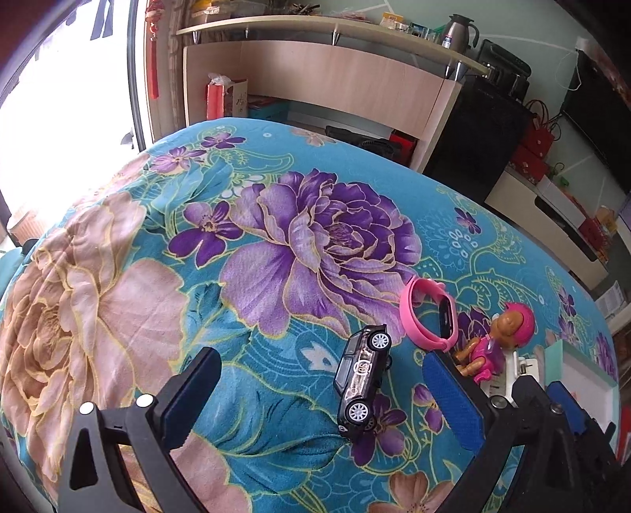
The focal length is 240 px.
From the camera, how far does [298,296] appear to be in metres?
0.18

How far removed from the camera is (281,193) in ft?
0.79

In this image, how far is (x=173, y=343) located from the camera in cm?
13.5

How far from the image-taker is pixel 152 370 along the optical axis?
0.12m

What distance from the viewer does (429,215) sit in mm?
265

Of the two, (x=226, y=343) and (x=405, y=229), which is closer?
(x=226, y=343)

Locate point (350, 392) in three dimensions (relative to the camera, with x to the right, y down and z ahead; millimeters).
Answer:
(16, 61, 118)

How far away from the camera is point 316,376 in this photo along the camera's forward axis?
144 mm

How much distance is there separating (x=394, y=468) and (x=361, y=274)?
0.15 m

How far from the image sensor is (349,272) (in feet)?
0.65

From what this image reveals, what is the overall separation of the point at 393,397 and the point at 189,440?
133 millimetres

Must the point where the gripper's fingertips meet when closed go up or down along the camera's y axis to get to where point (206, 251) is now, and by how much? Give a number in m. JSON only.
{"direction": "up", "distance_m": 0.057}

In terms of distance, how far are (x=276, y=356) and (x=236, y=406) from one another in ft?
0.14

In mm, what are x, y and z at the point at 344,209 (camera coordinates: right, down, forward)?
(26, -71, 244)

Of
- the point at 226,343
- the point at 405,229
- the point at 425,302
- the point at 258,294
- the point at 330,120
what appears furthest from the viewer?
the point at 330,120

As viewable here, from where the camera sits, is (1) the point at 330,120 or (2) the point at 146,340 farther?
(1) the point at 330,120

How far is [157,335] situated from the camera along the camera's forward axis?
0.14 m

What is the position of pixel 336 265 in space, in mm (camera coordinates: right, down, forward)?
(14, -10, 200)

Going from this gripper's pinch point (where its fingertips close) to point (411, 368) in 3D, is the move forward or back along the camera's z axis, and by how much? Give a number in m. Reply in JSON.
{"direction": "forward", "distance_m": 0.027}

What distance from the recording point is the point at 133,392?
0.11 meters

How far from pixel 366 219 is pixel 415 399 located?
17.4 cm

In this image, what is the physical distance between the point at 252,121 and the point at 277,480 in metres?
0.47

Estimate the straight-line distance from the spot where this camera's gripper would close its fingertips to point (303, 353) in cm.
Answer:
2.7

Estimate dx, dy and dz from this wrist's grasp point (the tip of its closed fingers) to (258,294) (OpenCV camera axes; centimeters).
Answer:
(-4.4, -2.3, 4.0)

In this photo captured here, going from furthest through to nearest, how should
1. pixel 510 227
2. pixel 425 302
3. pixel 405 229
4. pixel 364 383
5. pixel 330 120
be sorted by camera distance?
1. pixel 330 120
2. pixel 510 227
3. pixel 405 229
4. pixel 425 302
5. pixel 364 383

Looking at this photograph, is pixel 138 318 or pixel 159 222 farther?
pixel 159 222

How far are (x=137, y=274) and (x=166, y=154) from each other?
207mm
